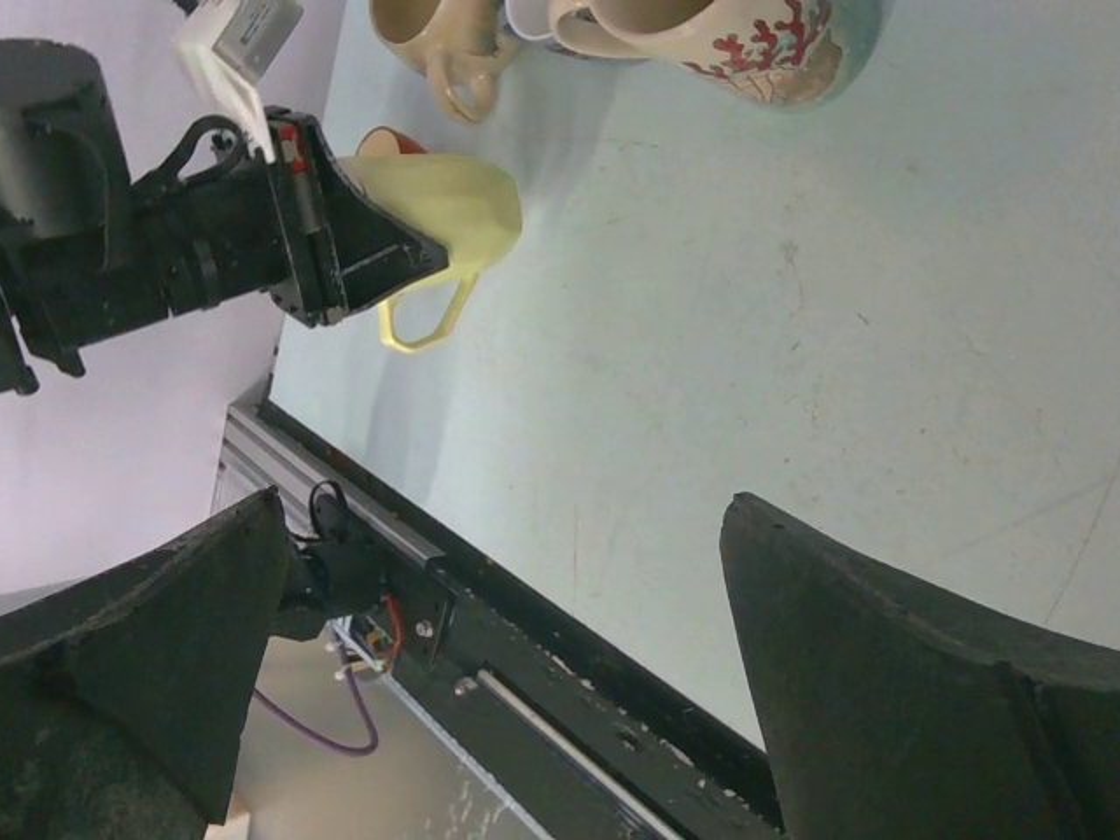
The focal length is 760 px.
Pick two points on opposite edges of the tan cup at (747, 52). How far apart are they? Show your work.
Actual span ≈ 12.7 cm
Edge pixels: (587, 52), (842, 52)
Span in pixels = 842 - 587 = 255 px
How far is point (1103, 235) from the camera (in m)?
0.317
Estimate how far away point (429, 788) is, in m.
0.621
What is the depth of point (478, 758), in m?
0.576
